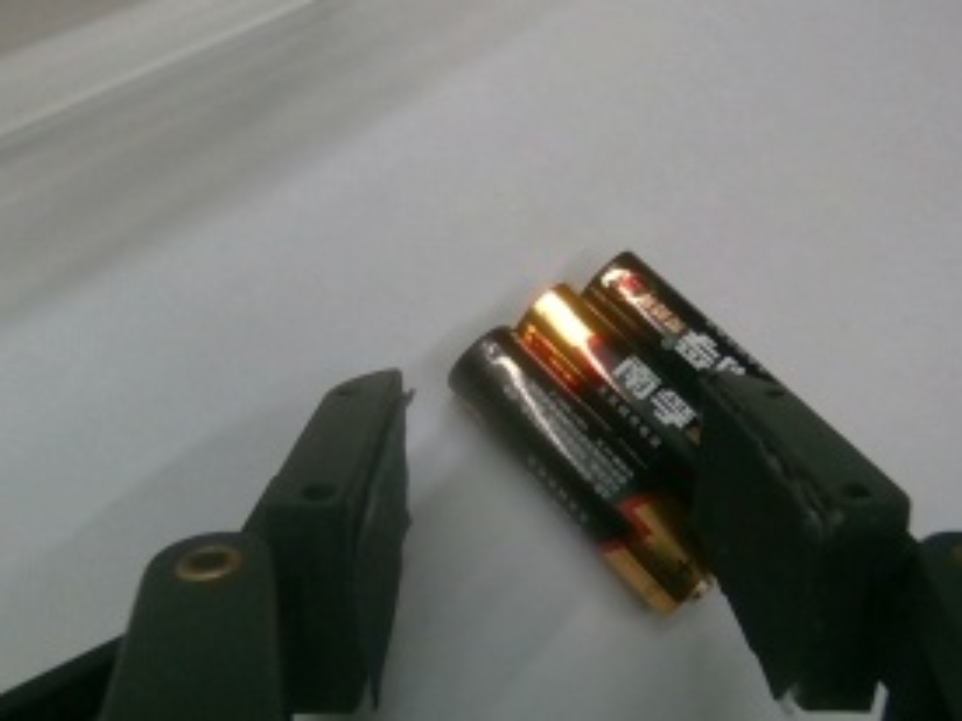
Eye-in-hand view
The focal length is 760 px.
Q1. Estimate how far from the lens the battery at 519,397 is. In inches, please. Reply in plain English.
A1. In camera coordinates, the battery at 519,397 has a depth of 4.7 inches.

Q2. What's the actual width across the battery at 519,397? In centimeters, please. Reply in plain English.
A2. To grasp the battery at 519,397, the gripper must open about 1.2 centimeters.

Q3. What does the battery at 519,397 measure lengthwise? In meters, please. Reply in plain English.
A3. The actual length of the battery at 519,397 is close to 0.051 meters.

